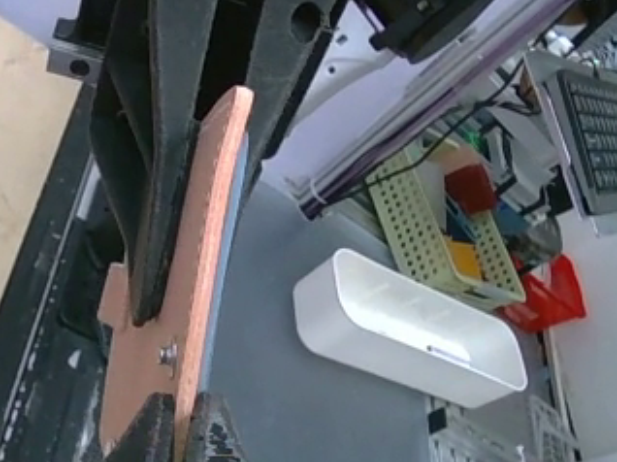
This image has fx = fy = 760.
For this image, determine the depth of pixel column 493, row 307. Around 113.8 cm.
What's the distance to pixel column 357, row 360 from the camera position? Looks like 88.4 cm.
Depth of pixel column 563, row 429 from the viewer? That's 298.6 cm.
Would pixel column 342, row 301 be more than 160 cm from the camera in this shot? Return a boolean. False
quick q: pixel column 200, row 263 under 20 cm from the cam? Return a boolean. True
